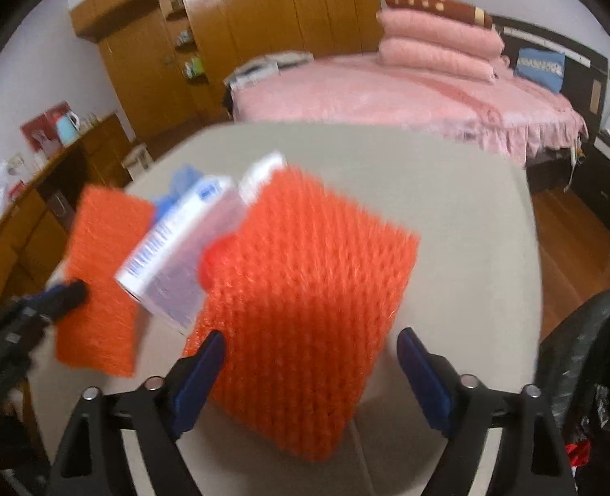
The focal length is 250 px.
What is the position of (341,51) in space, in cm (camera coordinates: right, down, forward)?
(43.5, -247.7, 240.6)

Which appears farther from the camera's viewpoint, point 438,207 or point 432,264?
point 438,207

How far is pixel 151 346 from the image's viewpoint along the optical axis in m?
0.15

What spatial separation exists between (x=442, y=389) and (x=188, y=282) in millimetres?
147

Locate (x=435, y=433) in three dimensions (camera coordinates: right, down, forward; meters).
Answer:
(0.065, 0.091, 0.086)

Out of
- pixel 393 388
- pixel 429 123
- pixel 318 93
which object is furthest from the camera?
pixel 318 93

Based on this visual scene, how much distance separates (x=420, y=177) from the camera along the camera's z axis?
0.22 meters

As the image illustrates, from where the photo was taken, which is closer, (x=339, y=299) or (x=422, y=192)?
(x=339, y=299)

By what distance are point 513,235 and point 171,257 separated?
25.4 centimetres

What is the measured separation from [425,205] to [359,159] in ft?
0.33

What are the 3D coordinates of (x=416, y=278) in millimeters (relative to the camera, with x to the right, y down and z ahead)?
(72, 19, 150)

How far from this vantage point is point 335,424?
0.09 meters

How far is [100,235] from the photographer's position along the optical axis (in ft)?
0.41

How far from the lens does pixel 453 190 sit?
0.665 feet

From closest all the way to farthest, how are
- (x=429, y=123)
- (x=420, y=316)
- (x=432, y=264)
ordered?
(x=420, y=316) < (x=432, y=264) < (x=429, y=123)

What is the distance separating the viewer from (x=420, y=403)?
0.234 feet

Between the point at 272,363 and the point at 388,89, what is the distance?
0.81 meters

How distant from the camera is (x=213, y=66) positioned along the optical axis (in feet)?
7.11

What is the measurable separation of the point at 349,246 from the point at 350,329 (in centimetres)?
4.2

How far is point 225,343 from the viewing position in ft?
0.35

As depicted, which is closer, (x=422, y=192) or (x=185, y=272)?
(x=185, y=272)

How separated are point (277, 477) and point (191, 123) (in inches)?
135.54

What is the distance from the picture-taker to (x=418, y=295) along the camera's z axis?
0.465 ft
